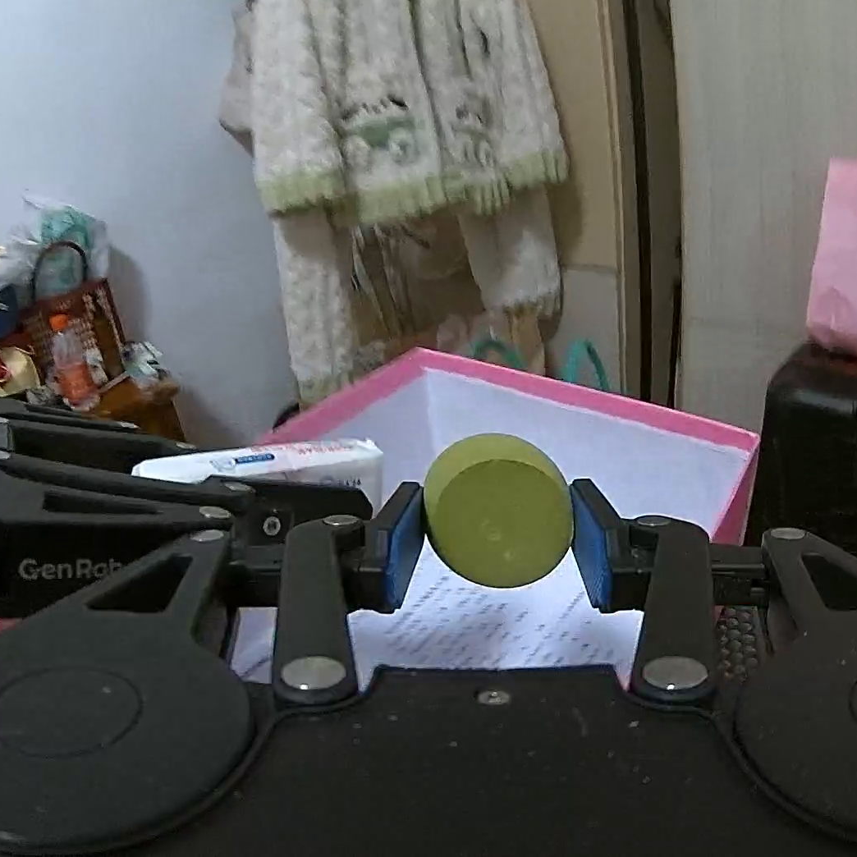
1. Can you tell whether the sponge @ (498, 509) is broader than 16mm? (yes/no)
Yes.
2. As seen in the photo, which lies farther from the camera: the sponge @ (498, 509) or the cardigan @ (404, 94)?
The cardigan.
